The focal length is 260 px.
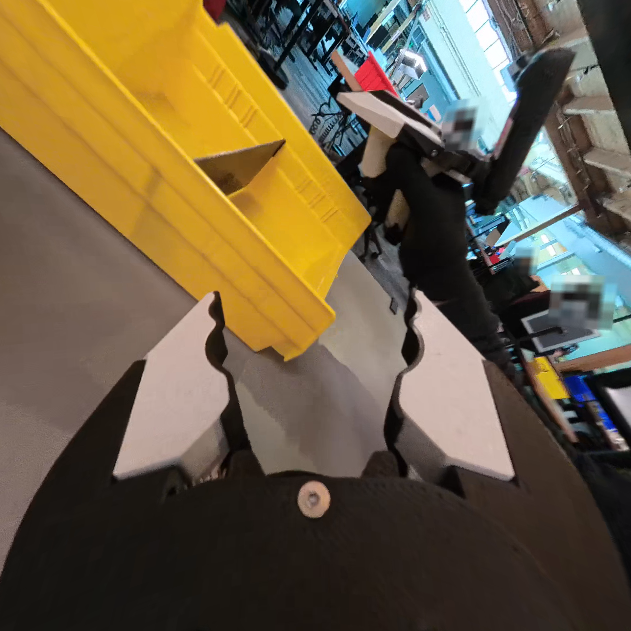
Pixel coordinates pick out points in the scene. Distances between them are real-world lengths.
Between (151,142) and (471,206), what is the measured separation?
17.055ft

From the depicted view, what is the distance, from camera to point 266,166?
32.4 centimetres

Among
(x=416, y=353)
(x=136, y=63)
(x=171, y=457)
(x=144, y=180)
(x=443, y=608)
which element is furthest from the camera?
(x=136, y=63)

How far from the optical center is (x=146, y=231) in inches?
7.42

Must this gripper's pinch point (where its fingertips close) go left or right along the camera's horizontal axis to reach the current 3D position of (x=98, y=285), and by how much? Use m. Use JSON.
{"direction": "left", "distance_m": 0.146}

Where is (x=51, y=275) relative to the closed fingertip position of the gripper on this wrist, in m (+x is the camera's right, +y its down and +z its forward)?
(-0.162, -0.009, 0.011)

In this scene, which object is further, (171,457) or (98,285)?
(98,285)

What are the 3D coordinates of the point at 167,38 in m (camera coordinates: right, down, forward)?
(-0.140, -0.262, 0.250)

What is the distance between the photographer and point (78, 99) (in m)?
0.137

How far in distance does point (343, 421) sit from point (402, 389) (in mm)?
234

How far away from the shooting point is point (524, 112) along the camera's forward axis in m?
0.225

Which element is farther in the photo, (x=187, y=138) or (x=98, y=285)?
(x=187, y=138)

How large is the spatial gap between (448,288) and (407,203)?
0.100m

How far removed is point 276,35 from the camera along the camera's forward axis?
10.900 ft

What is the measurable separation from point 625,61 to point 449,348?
4.508m

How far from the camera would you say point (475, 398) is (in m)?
0.073

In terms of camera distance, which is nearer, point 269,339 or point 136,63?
point 269,339

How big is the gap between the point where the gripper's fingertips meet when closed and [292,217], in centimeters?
23.2

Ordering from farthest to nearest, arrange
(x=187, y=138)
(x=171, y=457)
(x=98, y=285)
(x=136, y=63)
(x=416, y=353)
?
(x=187, y=138) > (x=136, y=63) > (x=98, y=285) > (x=416, y=353) > (x=171, y=457)

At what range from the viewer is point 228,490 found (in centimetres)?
5.0

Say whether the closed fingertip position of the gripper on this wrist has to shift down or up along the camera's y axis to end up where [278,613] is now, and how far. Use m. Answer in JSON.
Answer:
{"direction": "down", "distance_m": 0.057}

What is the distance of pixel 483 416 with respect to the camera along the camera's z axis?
0.068 meters

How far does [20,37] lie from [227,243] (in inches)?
5.04

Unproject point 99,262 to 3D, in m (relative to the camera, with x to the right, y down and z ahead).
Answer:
(-0.151, -0.037, 0.185)

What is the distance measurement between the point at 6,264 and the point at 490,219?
5310 mm

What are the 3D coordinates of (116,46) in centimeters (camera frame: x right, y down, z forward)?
(-16.6, -22.4, 22.1)

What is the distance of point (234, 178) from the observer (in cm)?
27.0
